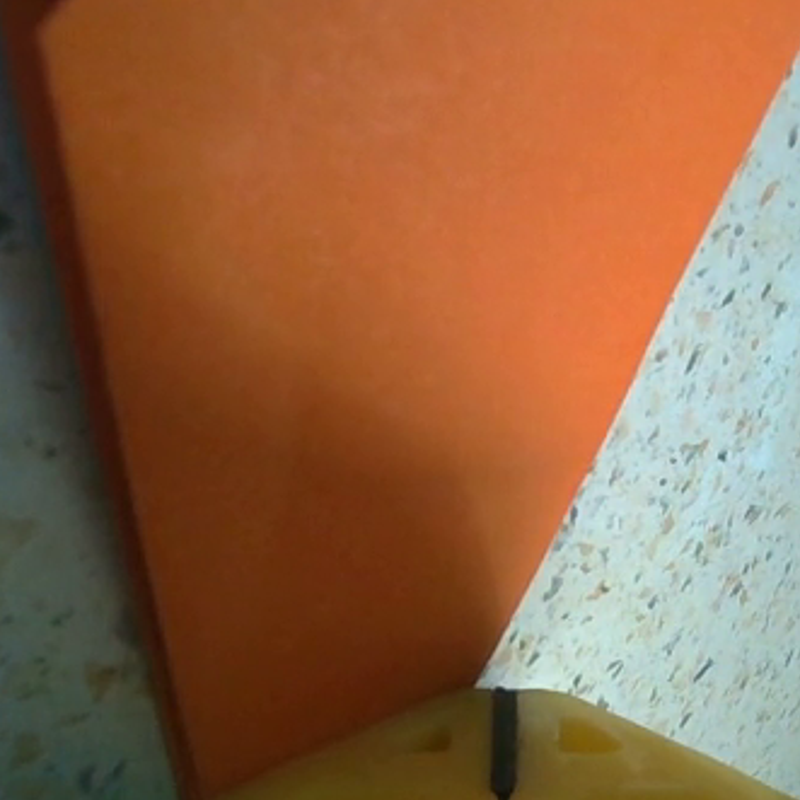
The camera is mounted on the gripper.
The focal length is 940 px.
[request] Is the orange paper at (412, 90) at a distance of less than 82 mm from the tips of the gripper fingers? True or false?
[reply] true
